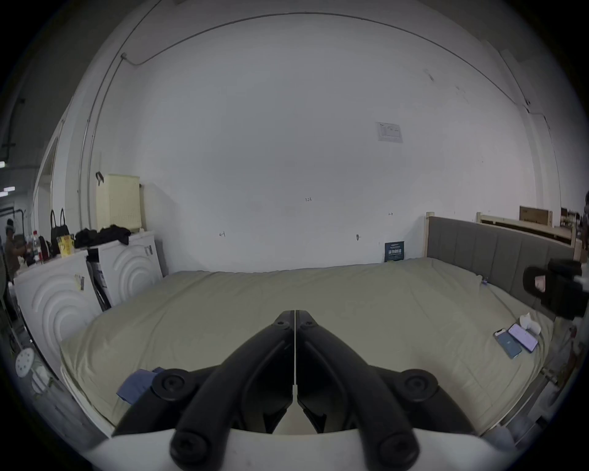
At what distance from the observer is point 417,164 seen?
1.10 metres

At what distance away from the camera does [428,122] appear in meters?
1.02

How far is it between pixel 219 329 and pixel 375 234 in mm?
1159

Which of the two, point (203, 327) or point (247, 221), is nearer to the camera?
point (203, 327)

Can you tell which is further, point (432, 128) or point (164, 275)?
point (164, 275)

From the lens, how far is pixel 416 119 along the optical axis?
1.02 m

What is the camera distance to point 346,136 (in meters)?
1.10

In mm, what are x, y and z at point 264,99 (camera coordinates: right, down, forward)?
(-232, -1057, 1064)

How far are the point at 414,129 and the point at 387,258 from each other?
1.12 metres

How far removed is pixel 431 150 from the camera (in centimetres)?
106.7

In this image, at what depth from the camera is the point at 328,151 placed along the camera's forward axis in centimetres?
112.5

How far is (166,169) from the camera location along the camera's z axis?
117.3cm

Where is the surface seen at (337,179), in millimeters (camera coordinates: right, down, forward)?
(299, -399, 1155)

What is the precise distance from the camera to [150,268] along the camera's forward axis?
1041mm

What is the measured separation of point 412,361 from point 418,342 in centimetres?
9.0

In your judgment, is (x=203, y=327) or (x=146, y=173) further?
(x=146, y=173)

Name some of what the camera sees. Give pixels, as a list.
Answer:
- shirt (135, 384)

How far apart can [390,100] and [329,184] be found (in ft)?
3.15
